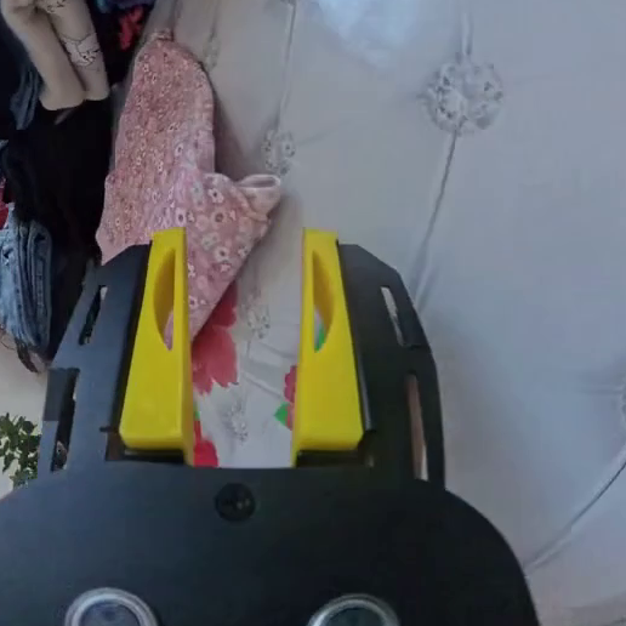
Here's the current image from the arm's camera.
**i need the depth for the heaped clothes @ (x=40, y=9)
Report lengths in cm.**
About 20.3 centimeters.

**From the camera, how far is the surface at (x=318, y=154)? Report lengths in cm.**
About 16.7 centimeters.

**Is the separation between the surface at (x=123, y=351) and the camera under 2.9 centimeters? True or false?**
False.

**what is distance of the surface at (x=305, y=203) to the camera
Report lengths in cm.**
About 18.1 centimeters.

